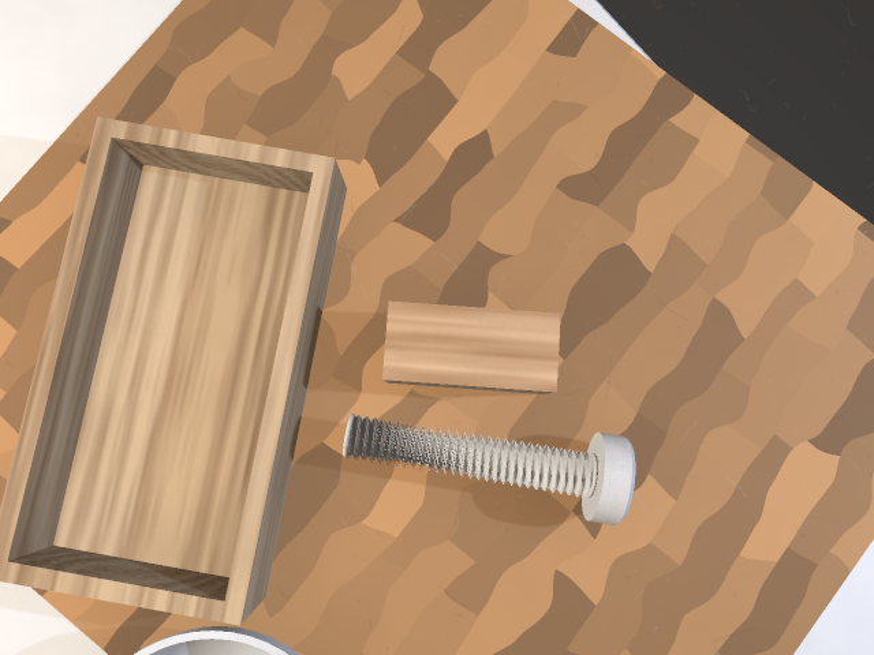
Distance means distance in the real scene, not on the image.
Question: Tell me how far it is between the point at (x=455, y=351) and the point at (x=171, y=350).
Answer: around 13 cm

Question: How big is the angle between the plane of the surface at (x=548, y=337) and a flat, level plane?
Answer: around 0 degrees

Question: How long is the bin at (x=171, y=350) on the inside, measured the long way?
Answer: around 18 cm

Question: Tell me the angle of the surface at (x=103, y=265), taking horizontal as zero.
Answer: around 90 degrees

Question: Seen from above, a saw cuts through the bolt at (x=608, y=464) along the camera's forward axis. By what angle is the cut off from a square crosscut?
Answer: around 9 degrees

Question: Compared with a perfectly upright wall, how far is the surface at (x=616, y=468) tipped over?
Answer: around 73 degrees

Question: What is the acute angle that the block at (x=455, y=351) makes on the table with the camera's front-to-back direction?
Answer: around 89 degrees

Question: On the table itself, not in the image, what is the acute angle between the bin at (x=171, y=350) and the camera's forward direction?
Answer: around 7 degrees

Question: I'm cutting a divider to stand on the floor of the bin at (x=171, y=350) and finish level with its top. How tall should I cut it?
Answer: around 3 cm

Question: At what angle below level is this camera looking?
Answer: around 83 degrees

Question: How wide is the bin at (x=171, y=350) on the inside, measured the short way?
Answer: around 9 cm

